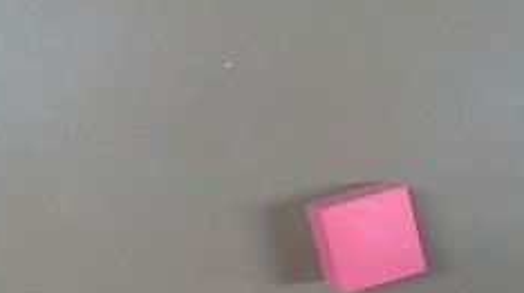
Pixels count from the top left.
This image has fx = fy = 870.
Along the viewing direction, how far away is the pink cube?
approx. 575 mm
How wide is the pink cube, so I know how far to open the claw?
approx. 66 mm
